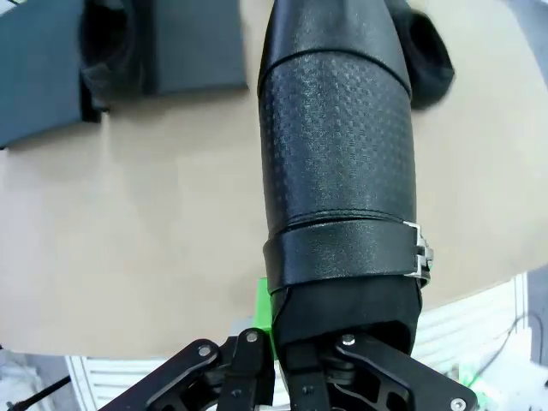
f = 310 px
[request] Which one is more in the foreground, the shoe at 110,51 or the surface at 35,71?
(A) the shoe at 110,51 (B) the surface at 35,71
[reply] (A)
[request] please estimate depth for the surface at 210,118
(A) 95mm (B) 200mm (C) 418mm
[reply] (C)
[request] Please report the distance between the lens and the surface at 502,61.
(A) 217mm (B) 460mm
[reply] (B)
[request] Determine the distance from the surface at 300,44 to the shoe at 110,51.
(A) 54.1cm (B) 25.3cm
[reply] (B)
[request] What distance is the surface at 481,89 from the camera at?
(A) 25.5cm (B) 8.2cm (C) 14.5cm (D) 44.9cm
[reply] (D)
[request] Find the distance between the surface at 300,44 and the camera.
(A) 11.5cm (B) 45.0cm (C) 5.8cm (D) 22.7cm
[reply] (A)
